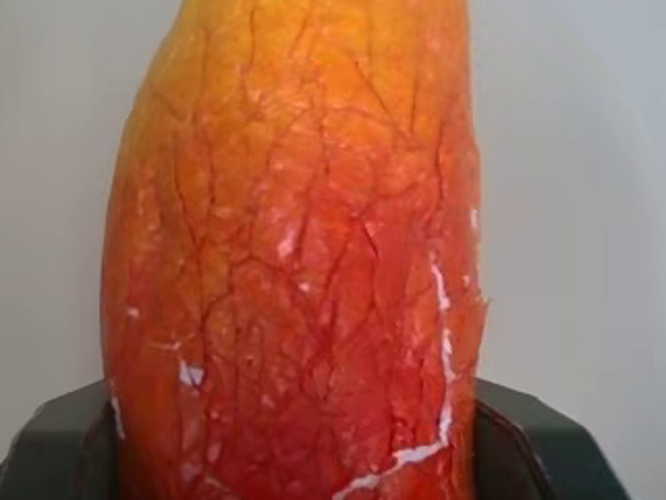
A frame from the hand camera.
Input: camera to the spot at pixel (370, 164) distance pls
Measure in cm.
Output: 8 centimeters.
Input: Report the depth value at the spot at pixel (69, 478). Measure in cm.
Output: 6 centimeters.
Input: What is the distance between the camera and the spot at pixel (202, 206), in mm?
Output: 74 millimeters.
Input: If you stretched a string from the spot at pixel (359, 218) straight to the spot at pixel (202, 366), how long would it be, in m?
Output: 0.02 meters.
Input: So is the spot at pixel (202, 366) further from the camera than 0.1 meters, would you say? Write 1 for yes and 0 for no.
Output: 0
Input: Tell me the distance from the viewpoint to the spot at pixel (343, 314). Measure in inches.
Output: 3 inches.
